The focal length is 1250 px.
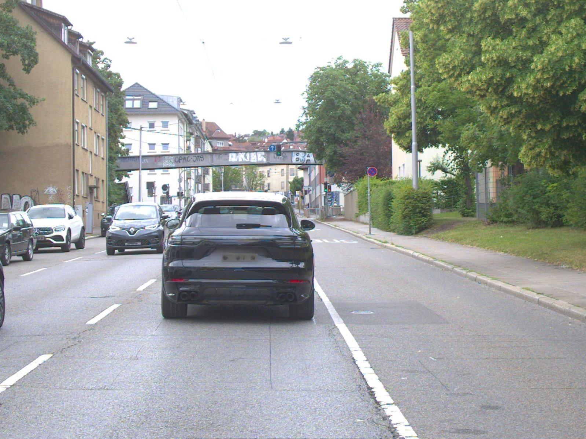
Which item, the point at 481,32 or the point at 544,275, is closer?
the point at 544,275

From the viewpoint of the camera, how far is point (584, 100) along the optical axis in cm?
2559

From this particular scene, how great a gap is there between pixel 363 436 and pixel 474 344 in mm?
5471

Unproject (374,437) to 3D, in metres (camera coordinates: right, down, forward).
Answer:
(0.55, 1.45, 8.44)

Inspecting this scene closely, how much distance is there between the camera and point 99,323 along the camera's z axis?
1577 cm

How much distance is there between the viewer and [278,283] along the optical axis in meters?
15.1

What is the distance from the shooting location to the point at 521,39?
26.4 metres

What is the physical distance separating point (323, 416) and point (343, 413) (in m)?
0.15

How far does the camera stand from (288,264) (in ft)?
49.8

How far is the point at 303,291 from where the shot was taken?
50.2 ft

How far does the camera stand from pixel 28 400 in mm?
9768

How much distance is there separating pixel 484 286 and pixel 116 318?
8.84 meters

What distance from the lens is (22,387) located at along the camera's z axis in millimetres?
10417

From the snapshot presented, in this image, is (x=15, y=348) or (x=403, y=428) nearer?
(x=403, y=428)

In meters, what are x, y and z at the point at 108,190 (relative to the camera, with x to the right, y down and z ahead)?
(-11.69, -1.85, 79.63)

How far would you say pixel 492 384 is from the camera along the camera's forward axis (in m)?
10.8

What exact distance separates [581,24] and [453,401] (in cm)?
1659

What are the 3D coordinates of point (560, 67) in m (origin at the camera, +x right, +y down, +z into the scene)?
(5.23, -2.97, 24.63)

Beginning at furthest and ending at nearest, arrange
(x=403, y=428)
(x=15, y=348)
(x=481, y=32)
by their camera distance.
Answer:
(x=481, y=32)
(x=15, y=348)
(x=403, y=428)

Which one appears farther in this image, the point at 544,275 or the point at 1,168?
the point at 1,168

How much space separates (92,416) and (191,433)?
0.97 metres

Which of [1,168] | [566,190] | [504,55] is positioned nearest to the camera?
[504,55]

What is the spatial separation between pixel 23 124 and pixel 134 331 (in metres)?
54.1
